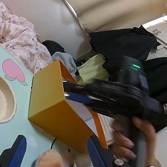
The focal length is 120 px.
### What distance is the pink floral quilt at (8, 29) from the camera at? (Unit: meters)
It's roughly 0.537 meters from the lens.

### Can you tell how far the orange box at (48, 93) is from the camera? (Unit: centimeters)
It's roughly 18.7 centimeters from the lens.

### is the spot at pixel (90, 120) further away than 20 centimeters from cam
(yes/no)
yes

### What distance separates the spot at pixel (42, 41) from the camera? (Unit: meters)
Close to 1.382 meters.

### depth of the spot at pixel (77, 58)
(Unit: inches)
About 68.4 inches from the camera.

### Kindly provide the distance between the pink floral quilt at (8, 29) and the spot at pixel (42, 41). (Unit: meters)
Roughly 0.874 meters.

